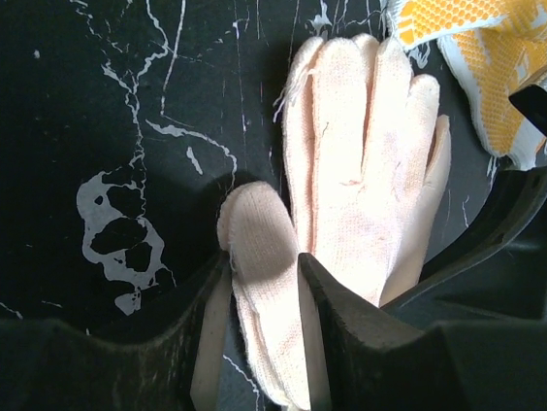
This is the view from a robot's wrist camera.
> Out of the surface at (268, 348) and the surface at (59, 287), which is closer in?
surface at (59, 287)
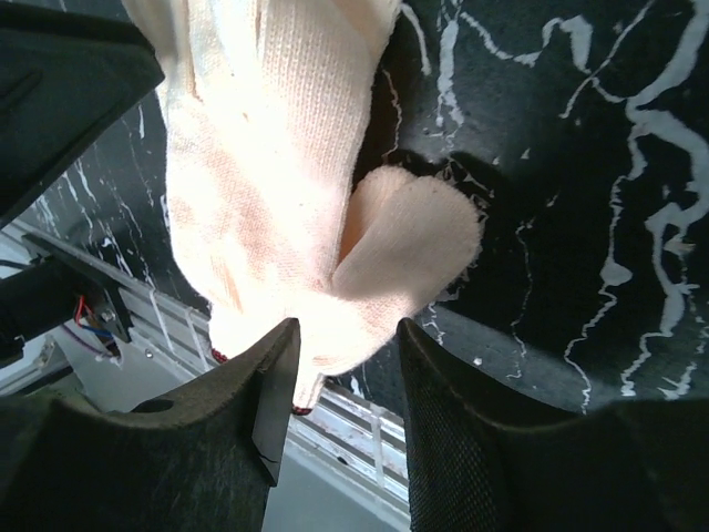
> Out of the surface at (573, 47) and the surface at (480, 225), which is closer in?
surface at (573, 47)
